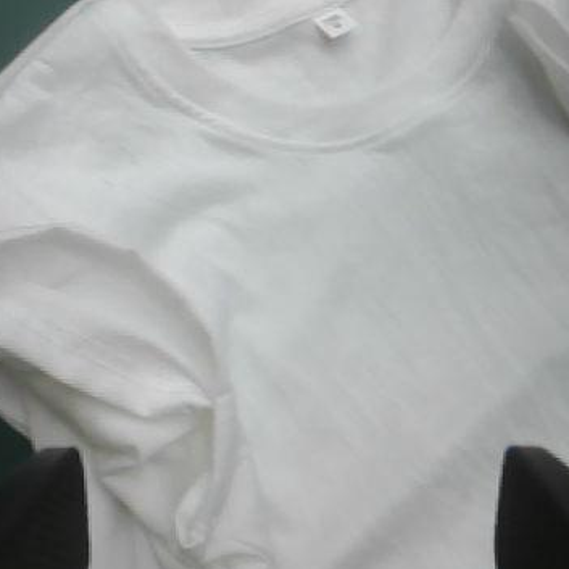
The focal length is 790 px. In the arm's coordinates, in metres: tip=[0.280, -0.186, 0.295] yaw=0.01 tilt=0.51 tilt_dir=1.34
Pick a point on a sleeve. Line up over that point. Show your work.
Sleeve: pixel (74, 318)
Going straight down, the gripper lands at: (232, 440)
Offset right in the image ~ -0.057 m
Offset up in the image ~ 0.046 m
Image right, in the arm's axes = (cos(yaw), sin(yaw)) = (cos(0.01), sin(0.01)) = (1.000, 0.010)
Image up, in the arm's axes = (-sin(yaw), cos(yaw)) = (-0.010, 1.000)
Move = offset right * image right + offset up * image up = -0.057 * (1.000, 0.010) + 0.046 * (-0.010, 1.000) = (-0.057, 0.045) m
New position = tip + move = (0.280, -0.186) + (-0.057, 0.045) = (0.223, -0.141) m
Length of the move = sqrt((-0.057)**2 + 0.045**2) = 0.073 m
Already lined up (within 0.02 m)? 0.073 >= 0.02, so no
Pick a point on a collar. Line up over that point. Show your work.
Collar: pixel (331, 108)
Going straight down, the gripper lands at: (232, 440)
Offset right in the image ~ 0.048 m
Offset up in the image ~ 0.142 m
Image right, in the arm's axes = (cos(yaw), sin(yaw)) = (cos(0.01), sin(0.01)) = (1.000, 0.010)
Image up, in the arm's axes = (-sin(yaw), cos(yaw)) = (-0.010, 1.000)
Move = offset right * image right + offset up * image up = 0.048 * (1.000, 0.010) + 0.142 * (-0.010, 1.000) = (0.047, 0.142) m
New position = tip + move = (0.280, -0.186) + (0.047, 0.142) = (0.327, -0.044) m
Length of the move = sqrt(0.047**2 + 0.142**2) = 0.150 m
Already lined up (within 0.02 m)? 0.150 >= 0.02, so no
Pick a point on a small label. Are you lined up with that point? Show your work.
Small label: pixel (334, 23)
Going straight down, the gripper lands at: (232, 440)
Offset right in the image ~ 0.051 m
Offset up in the image ~ 0.182 m
Image right, in the arm's axes = (cos(yaw), sin(yaw)) = (cos(0.01), sin(0.01)) = (1.000, 0.010)
Image up, in the arm's axes = (-sin(yaw), cos(yaw)) = (-0.010, 1.000)
Move = offset right * image right + offset up * image up = 0.051 * (1.000, 0.010) + 0.182 * (-0.010, 1.000) = (0.049, 0.183) m
New position = tip + move = (0.280, -0.186) + (0.049, 0.183) = (0.329, -0.003) m
Length of the move = sqrt(0.049**2 + 0.183**2) = 0.189 m
Lined up (within 0.02 m)? 0.189 >= 0.02, so no
